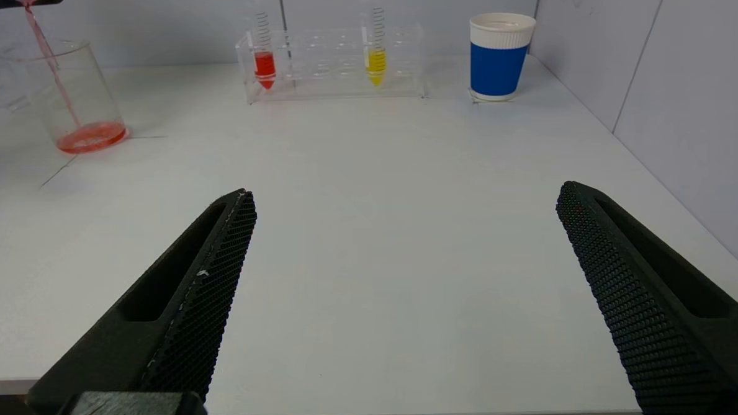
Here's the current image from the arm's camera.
the spot at pixel (672, 311) range from camera = 7.4 cm
the spot at pixel (103, 56) range from camera = 68.6 cm
the spot at pixel (213, 110) range from camera = 53.4 cm
the spot at pixel (539, 314) range from camera = 25.4 cm
the spot at pixel (511, 407) range from camera = 20.7 cm
the spot at pixel (407, 71) range from camera = 57.2 cm
the spot at pixel (686, 142) depth value = 33.3 cm
line length the spot at pixel (213, 110) to the spot at pixel (672, 311) = 54.9 cm
